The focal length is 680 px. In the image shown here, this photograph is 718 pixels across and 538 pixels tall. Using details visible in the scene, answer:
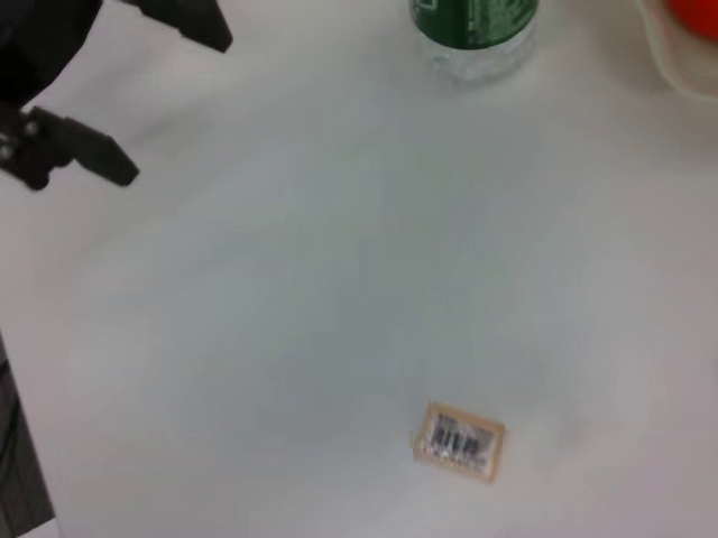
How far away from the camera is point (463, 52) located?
0.309 meters

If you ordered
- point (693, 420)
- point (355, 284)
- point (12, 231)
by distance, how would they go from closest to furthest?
point (693, 420) → point (355, 284) → point (12, 231)

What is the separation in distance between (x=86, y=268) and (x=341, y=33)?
176mm

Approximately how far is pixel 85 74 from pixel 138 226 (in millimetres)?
102

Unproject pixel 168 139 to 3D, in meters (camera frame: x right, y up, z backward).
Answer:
(-0.101, 0.068, -0.351)

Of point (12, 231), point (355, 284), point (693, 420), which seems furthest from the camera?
point (12, 231)

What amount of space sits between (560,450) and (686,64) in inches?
7.17

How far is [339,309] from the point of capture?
0.304 metres

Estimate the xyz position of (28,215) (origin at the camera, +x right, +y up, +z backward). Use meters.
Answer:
(-0.171, 0.028, -0.348)

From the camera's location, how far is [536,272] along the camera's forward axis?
29.6 centimetres

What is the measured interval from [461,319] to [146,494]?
153 millimetres

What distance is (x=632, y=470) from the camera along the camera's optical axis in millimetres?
263

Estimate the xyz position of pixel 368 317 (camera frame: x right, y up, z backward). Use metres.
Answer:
(0.001, -0.021, -0.301)

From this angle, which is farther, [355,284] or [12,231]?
[12,231]

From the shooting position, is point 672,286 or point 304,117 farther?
point 304,117

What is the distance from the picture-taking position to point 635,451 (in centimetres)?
26.5

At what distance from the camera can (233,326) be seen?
0.310 meters

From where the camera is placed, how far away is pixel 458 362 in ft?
0.945

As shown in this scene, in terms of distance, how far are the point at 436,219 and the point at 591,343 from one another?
8.7cm

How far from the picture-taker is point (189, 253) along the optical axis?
12.85 inches

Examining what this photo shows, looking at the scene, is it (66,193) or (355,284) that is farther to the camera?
(66,193)

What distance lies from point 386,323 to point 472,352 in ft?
0.130

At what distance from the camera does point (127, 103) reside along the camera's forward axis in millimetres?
363
